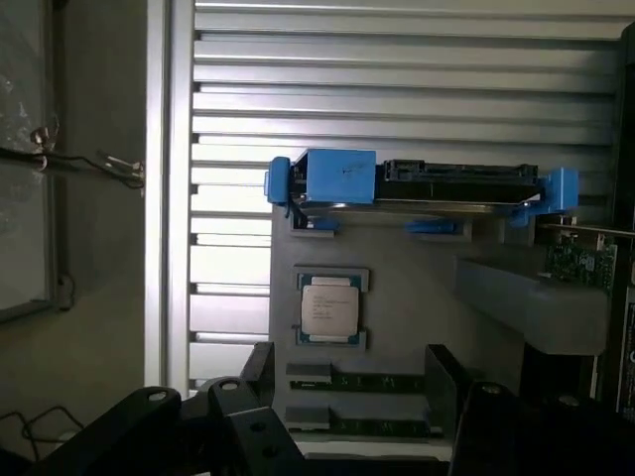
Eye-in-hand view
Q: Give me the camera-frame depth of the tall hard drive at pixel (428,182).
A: 153 millimeters
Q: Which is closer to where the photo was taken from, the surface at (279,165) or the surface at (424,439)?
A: the surface at (279,165)
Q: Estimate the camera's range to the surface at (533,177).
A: 153 millimeters
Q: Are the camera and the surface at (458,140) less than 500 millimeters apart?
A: yep
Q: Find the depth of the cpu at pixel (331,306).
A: 291 millimeters
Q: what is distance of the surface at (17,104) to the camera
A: 966 millimeters
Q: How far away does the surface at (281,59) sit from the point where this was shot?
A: 305 millimeters
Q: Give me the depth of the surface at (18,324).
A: 1160 millimeters
